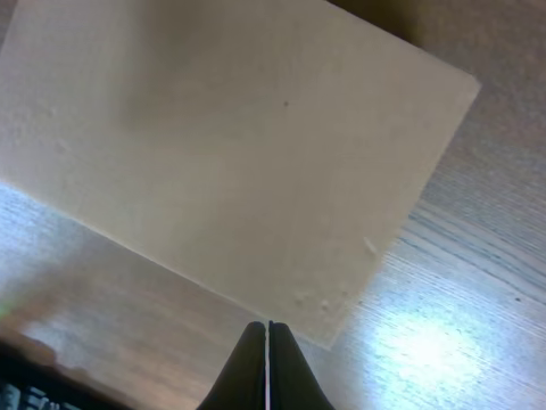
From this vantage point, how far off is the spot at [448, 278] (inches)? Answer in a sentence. The spot at [448, 278] lies at roughly 11.5 inches from the camera.
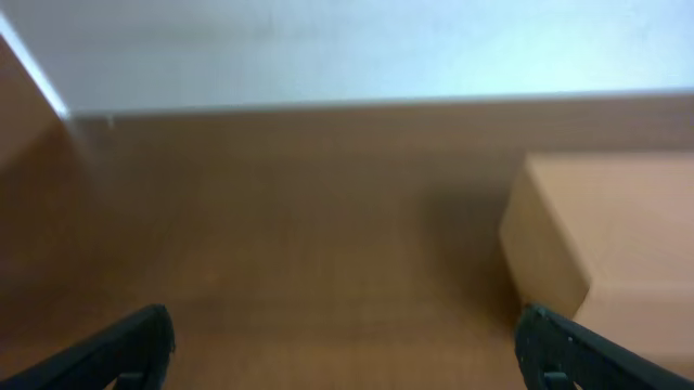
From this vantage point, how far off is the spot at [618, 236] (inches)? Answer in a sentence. The spot at [618, 236] lies at roughly 9.3 inches from the camera.
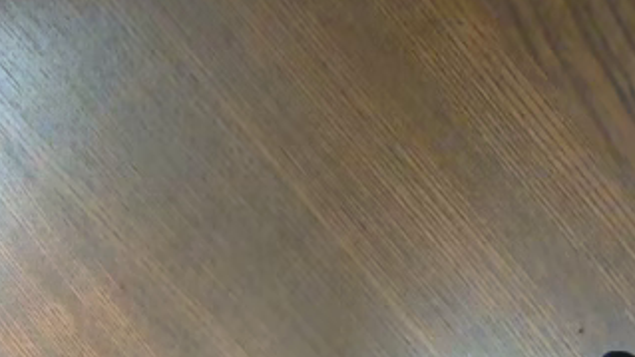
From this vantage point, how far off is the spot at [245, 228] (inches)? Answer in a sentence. The spot at [245, 228] lies at roughly 10.6 inches from the camera.
